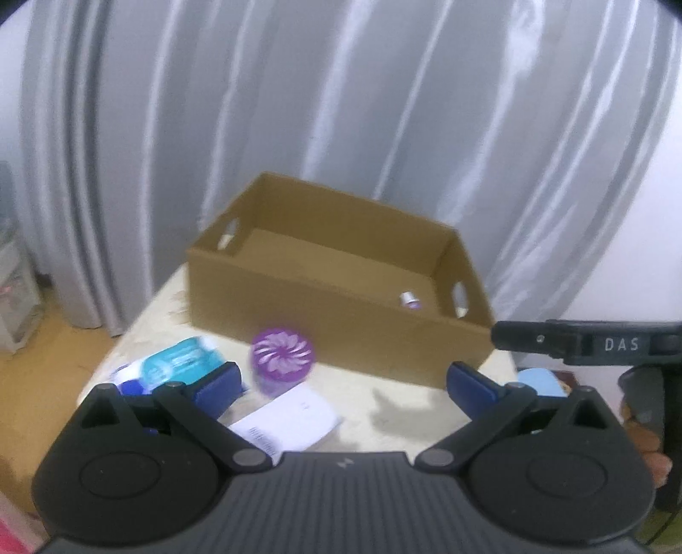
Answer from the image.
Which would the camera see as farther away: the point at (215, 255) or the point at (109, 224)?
The point at (109, 224)
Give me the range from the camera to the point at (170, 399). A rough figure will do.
82 mm
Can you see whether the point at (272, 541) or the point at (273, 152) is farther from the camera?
The point at (273, 152)
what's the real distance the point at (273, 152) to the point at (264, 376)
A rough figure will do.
495 mm
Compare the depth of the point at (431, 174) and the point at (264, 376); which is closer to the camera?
The point at (264, 376)
